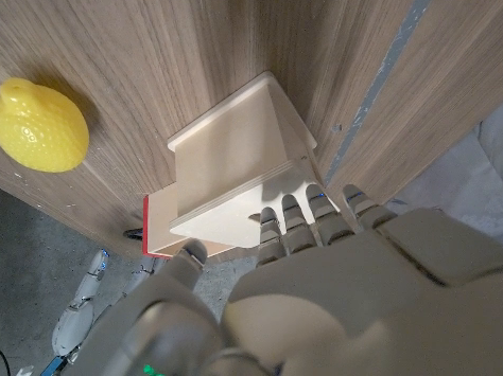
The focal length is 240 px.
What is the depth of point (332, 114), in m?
0.306
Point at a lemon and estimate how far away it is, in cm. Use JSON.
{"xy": [38, 125], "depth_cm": 17.2}
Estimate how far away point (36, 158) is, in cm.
18.6
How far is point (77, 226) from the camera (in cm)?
40.0
